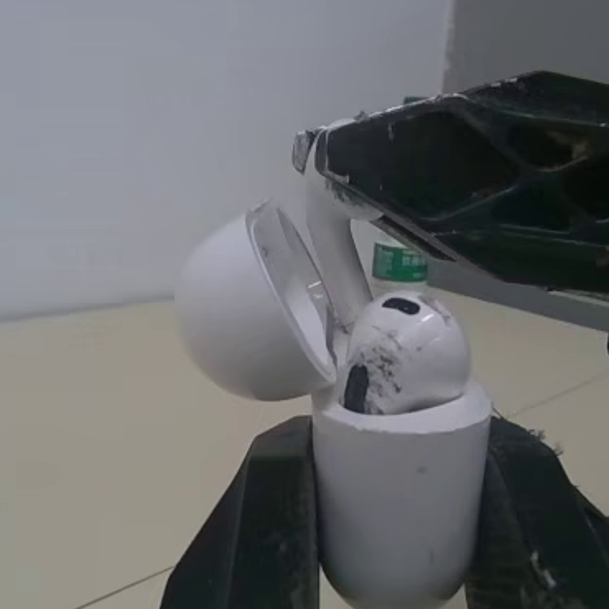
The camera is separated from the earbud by seven centimetres.
